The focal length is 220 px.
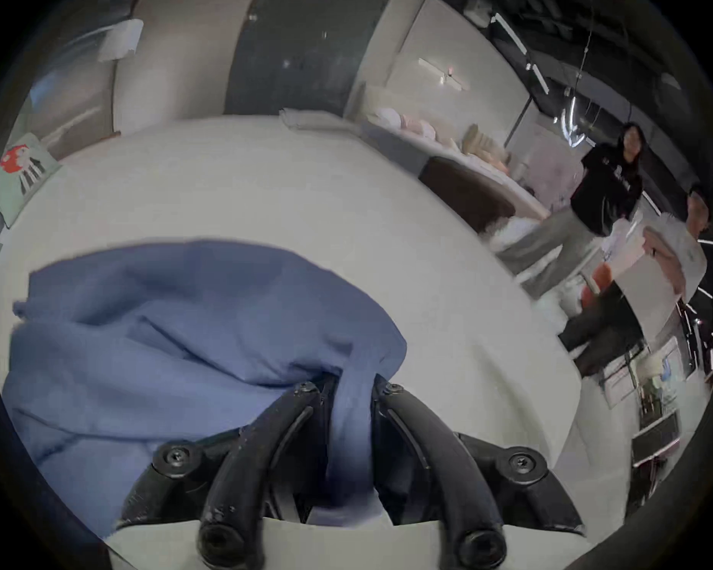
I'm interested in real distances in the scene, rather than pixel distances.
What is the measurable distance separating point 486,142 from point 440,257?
4.76m

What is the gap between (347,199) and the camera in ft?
1.22

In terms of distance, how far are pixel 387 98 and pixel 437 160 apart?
1.47 metres

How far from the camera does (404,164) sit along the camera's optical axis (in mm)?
1711

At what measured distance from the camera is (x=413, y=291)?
0.874ft

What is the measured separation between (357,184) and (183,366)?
0.43 m

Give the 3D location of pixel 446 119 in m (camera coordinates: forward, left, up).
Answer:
(2.561, -1.409, 2.581)

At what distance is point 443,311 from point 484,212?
4.245 ft

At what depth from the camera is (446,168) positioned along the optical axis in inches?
54.25

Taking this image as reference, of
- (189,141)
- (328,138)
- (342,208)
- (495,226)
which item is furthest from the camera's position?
(495,226)

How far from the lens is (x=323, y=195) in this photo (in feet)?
1.17

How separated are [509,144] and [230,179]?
19.647ft

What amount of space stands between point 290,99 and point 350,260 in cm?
267.2

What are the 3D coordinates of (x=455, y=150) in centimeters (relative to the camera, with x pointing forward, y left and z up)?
(254.8, -142.5, 194.1)

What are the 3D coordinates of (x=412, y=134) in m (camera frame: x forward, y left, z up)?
(2.006, -0.633, 1.683)

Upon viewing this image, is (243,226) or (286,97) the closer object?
(243,226)

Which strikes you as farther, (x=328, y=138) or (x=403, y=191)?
(x=328, y=138)

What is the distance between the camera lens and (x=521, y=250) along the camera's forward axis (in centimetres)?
112.0

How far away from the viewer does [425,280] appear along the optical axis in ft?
0.94

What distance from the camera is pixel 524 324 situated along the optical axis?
1.032 feet

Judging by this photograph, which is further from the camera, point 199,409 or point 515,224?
point 515,224

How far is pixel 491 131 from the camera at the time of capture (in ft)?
10.41

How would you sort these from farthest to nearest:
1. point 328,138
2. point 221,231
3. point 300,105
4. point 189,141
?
point 300,105
point 328,138
point 189,141
point 221,231
